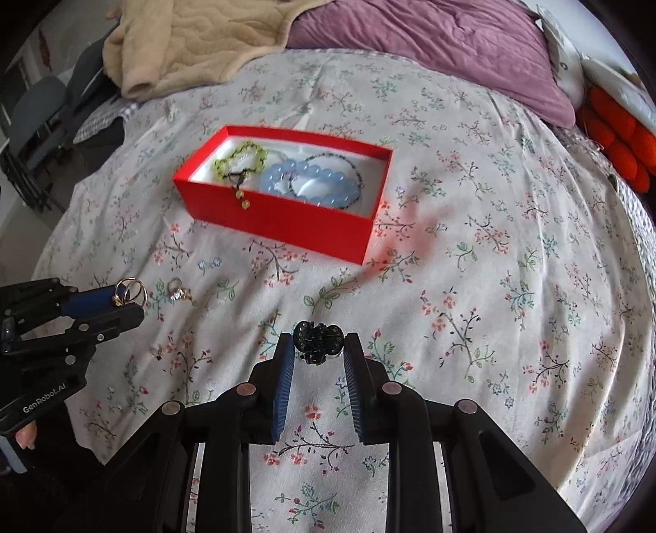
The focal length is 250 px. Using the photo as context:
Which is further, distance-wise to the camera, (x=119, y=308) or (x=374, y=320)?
(x=374, y=320)

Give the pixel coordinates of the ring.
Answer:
(130, 290)

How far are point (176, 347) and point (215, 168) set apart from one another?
0.169 m

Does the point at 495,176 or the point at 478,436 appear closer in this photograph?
the point at 478,436

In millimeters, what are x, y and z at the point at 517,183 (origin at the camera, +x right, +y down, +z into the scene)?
(262, -125, 244)

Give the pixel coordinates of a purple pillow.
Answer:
(431, 53)

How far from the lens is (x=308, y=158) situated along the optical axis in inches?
8.21

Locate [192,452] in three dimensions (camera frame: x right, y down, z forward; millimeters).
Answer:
(-39, 53, 56)

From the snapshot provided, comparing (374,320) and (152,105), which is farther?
(152,105)

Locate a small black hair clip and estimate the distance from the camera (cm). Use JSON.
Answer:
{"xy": [317, 339], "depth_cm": 13.3}

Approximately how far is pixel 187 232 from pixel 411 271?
21.5 centimetres

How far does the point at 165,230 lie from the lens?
223mm

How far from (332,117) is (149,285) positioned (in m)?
0.315

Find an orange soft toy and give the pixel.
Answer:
[615, 131]

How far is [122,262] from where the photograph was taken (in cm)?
21.4

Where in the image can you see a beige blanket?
(197, 37)

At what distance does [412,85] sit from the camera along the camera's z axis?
311 millimetres

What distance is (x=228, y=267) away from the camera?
211 millimetres

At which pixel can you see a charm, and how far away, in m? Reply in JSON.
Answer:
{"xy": [178, 292], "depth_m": 0.200}

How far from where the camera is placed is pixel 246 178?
202 millimetres

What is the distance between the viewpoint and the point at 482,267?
195mm

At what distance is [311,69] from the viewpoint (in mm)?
340

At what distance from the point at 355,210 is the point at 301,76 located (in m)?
0.338
